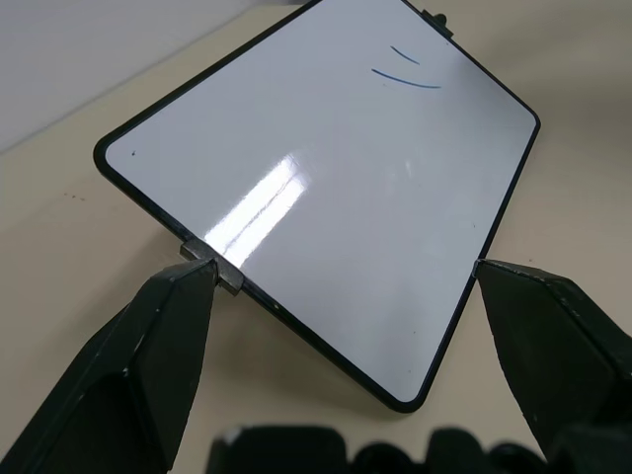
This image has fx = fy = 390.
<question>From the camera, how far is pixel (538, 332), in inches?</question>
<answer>Roughly 3.0 in</answer>
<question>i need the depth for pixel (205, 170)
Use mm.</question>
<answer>Roughly 193 mm</answer>
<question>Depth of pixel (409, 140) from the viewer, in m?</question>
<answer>Roughly 0.261 m</answer>
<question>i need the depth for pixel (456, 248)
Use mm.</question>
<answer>Roughly 237 mm</answer>
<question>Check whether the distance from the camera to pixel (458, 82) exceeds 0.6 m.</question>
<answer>No</answer>
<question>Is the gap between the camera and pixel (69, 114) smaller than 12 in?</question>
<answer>No</answer>
